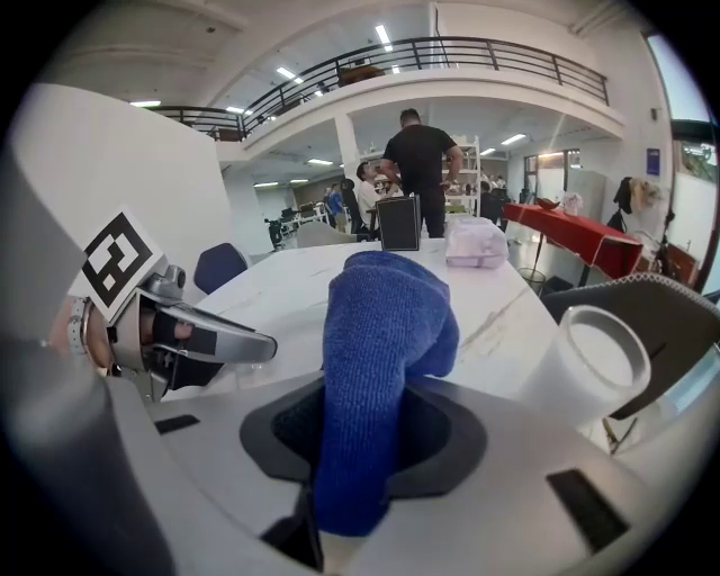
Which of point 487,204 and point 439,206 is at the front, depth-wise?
Point 439,206 is the nearer one.

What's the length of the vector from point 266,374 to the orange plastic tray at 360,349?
The camera can't see the orange plastic tray from here.

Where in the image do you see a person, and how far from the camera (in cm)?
420,158, 110 cm

